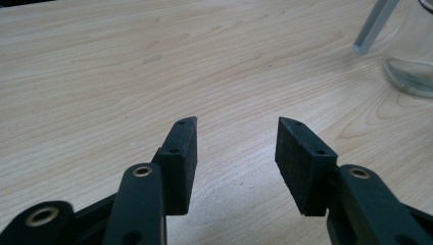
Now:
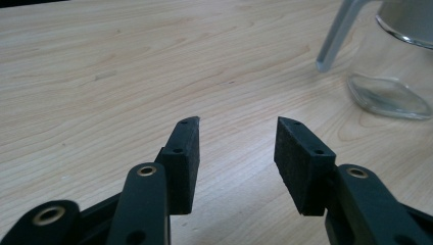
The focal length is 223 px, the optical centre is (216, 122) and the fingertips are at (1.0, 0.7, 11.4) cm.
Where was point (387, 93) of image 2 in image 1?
[426, 75]
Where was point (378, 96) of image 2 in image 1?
[416, 78]
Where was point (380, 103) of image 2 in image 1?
[418, 85]
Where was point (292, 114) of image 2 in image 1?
[330, 95]
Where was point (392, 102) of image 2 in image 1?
[431, 83]
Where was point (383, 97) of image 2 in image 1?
[422, 79]
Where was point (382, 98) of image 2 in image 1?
[421, 80]
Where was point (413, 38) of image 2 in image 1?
out of view
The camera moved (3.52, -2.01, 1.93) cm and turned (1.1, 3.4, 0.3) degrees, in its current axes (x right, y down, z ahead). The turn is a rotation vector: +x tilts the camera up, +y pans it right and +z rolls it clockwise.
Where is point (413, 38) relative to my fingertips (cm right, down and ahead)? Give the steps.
In image 1: out of view, so can't triangulate
Estimated depth ~ 22.7 cm
Right of the camera ~ 20.2 cm
Down from the camera ~ -8.7 cm
From the fingertips = (right, down, depth) - fingertips = (20.2, -8.7, 22.7) - (1.0, 0.7, 11.4) = (19.2, -9.4, 11.3) cm
Would closing now pinch that exact spot? no
